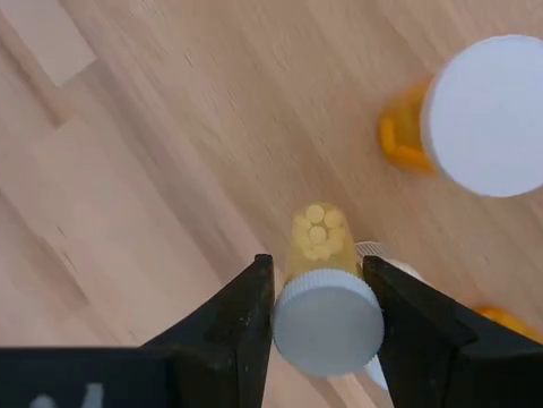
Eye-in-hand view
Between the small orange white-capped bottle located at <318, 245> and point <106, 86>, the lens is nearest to the small orange white-capped bottle located at <318, 245>.
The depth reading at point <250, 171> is 167 mm.
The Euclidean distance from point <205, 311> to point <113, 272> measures 292 mm.
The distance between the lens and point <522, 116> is 95 mm.
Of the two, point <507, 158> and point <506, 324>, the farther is point <506, 324>.
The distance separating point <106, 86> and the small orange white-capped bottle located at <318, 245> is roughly 270 mm.
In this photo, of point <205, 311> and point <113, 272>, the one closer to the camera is point <205, 311>.
